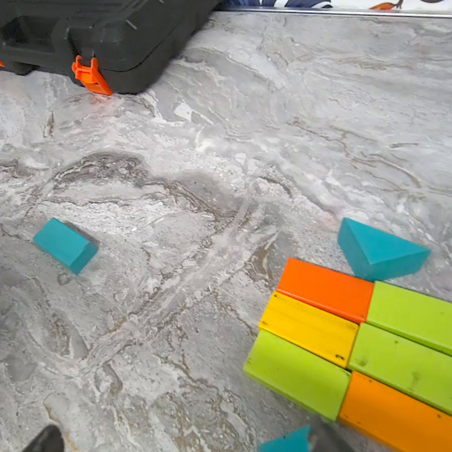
From the image, the width of the teal triangle at 377,252 is estimated at thirty-four millimetres.
